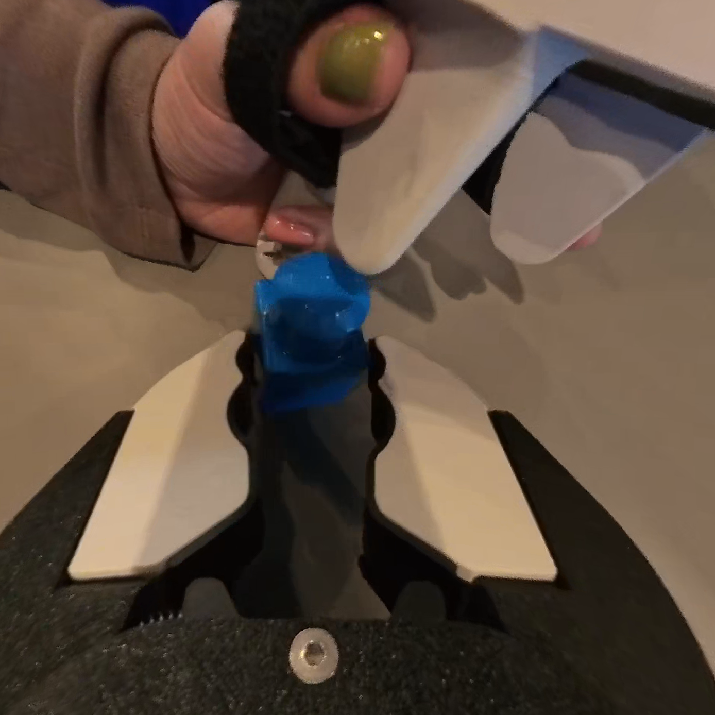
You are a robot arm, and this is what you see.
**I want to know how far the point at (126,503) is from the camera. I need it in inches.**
Roughly 2.6 inches from the viewpoint.

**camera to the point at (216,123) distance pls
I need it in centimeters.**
11.0 centimeters.

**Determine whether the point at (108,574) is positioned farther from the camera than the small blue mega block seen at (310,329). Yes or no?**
no

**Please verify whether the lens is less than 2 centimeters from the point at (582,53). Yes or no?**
no

